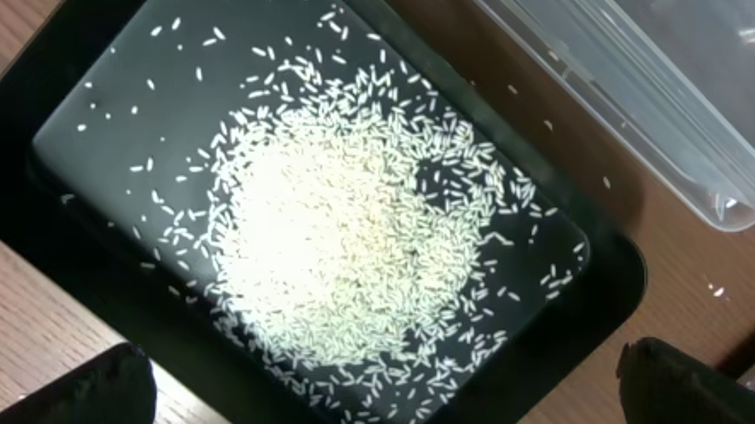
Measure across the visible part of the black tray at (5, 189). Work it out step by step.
True span ≈ 27.8 cm
Opposite edges: (62, 3), (531, 404)
Span in the image = √((531 − 62)² + (404 − 3)²) = 617 px
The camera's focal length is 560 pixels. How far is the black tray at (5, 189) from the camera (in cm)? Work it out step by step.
Distance = focal length × true span ÷ span in the image = 560 × 27.8 ÷ 617 = 25.2 cm
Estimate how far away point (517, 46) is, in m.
0.266
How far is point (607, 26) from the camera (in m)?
0.168
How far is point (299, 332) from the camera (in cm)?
28.9
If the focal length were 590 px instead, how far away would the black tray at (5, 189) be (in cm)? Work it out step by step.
Distance = focal length × true span ÷ span in the image = 590 × 27.8 ÷ 617 = 26.6 cm
